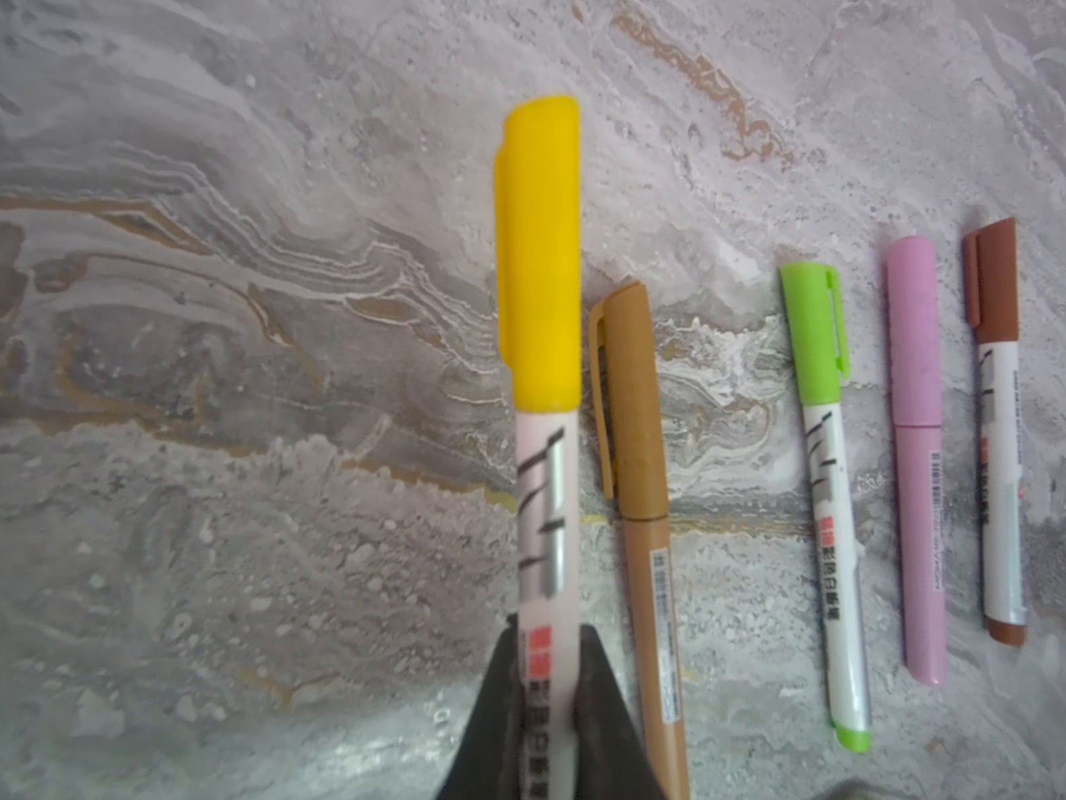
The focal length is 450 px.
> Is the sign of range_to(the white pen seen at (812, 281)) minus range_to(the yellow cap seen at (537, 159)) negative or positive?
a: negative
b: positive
b
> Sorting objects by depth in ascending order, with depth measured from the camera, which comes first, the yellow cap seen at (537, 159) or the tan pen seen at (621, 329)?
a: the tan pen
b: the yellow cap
b
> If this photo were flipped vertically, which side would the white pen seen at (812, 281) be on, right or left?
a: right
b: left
a
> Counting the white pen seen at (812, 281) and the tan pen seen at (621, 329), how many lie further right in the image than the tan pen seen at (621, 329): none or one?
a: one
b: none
a
